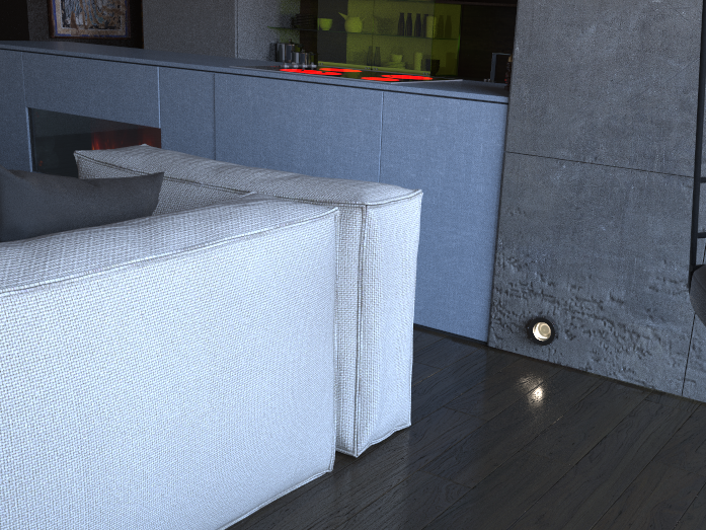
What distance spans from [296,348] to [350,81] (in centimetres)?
152

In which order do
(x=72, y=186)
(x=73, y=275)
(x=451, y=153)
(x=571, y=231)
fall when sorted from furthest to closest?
(x=451, y=153), (x=571, y=231), (x=72, y=186), (x=73, y=275)

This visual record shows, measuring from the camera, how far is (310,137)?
3353 mm

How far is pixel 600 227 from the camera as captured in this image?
2.73 m

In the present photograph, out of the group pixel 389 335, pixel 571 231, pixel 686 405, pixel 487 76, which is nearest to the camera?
pixel 389 335

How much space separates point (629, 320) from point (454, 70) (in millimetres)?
3842

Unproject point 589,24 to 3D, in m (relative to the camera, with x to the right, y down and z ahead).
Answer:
(0.70, -0.71, 2.64)

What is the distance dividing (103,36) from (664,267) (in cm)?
617

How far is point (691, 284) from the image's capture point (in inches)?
60.5

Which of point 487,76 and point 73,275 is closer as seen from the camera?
point 73,275

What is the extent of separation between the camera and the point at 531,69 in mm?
2775

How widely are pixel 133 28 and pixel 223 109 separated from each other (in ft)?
15.8

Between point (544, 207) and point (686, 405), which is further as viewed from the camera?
point (544, 207)

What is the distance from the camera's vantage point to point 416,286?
320 cm

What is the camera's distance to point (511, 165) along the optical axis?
288 centimetres

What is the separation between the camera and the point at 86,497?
151 cm

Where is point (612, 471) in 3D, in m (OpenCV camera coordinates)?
(0.65, 0.52, 2.21)

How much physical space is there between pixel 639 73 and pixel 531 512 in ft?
4.35

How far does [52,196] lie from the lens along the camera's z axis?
1.76 m

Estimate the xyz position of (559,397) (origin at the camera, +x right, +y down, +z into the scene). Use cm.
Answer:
(62, 40, 266)

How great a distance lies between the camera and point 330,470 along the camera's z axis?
2.18 meters

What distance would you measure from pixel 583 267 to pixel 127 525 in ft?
5.58

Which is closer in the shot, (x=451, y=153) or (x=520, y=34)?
(x=520, y=34)
